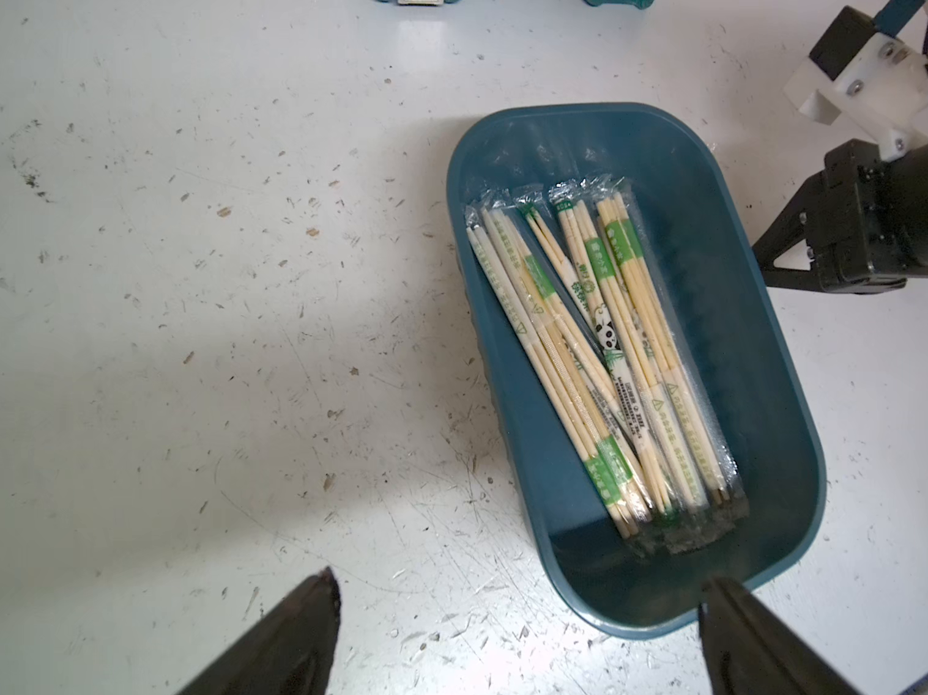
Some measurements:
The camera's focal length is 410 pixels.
Along the gripper's pointing direction, the smooth plastic tray located at x=635, y=597 lies ahead of the fingertips by 68 mm.
For a straight-on approach to the smooth plastic tray located at x=635, y=597, shift the end effector 55 mm to the right and 97 mm down.
